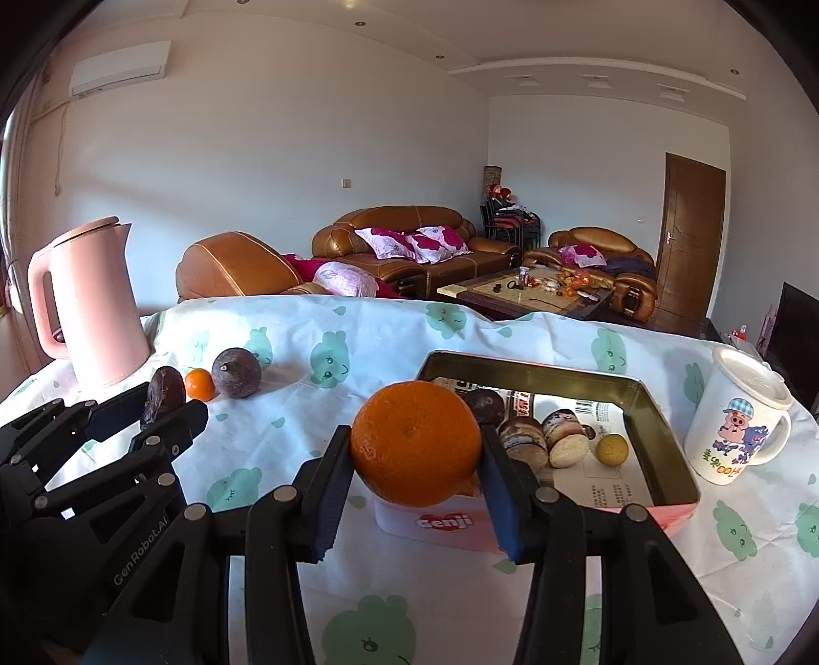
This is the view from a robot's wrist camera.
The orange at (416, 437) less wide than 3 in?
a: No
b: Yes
b
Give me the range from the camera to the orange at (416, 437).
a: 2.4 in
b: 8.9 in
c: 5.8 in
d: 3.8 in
d
